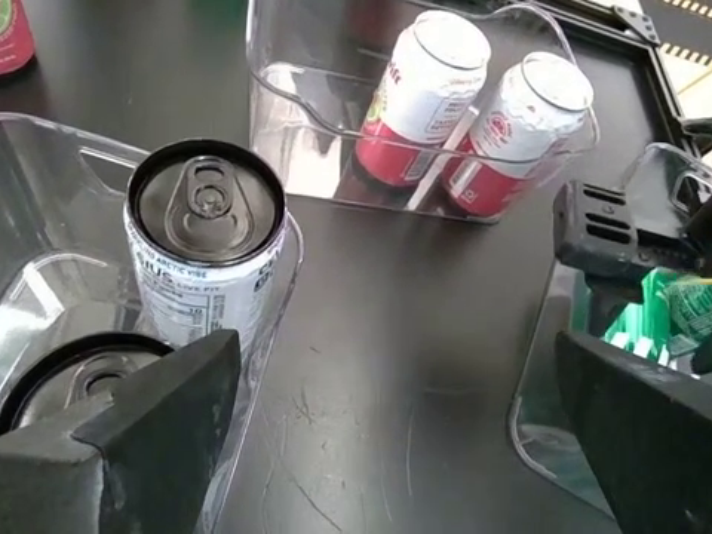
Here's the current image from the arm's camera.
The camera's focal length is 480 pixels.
How much distance lies between point (671,272) and point (123,31), point to point? Report lengths in millimetres. No need to be exact.
My estimate is 442 millimeters.
Estimate the distance that separates point (460,70) and point (312,141). Report lengths in millimetres. No need to be exact.
Roughly 135 millimeters in a straight line.
Quick one: depth of point (671,272)? Report lengths in millimetres. No need to be exact.
Around 242 millimeters.
How far is point (168,411) from where the picture was taken? Report lengths in millimetres. No need to be exact.
Its depth is about 73 millimeters.
Distance of point (460,70) from the lens? Report lengths in millimetres. No need to be exact.
It's about 309 millimeters away.
